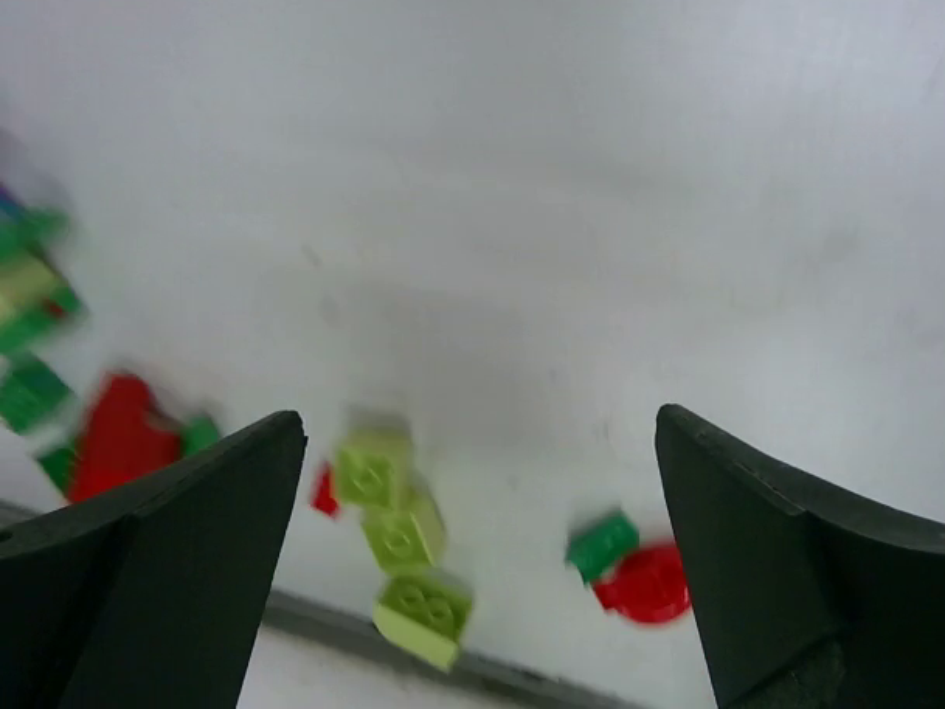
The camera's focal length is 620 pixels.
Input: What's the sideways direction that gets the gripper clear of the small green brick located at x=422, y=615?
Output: Right.
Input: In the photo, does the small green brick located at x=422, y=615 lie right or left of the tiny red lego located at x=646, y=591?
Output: Left.
